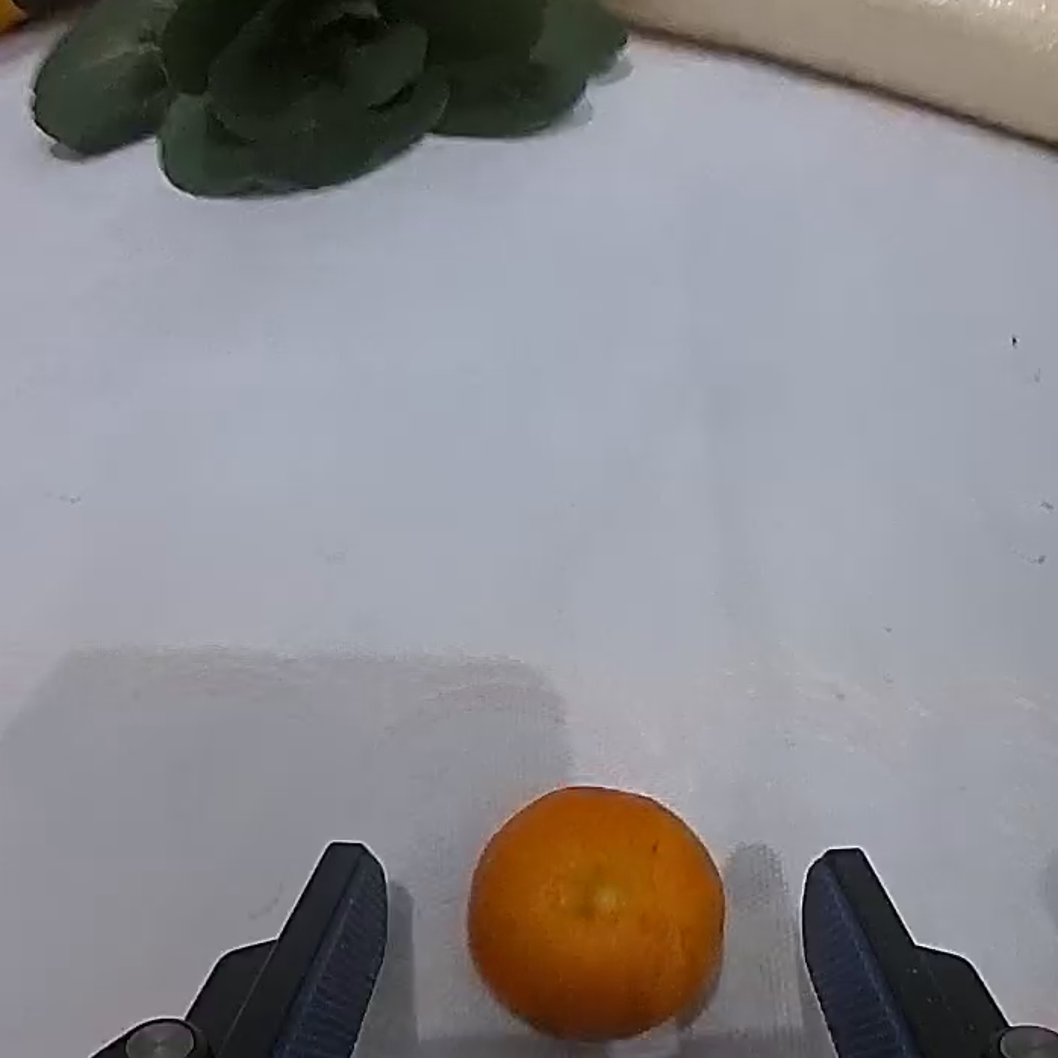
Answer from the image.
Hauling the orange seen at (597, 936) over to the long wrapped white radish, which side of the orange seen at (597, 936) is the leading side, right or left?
Right.

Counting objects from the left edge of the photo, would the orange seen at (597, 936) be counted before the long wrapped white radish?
Yes.

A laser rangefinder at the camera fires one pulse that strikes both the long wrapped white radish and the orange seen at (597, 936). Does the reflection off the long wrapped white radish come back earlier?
No.

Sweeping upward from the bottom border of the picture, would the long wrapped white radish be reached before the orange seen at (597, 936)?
No.

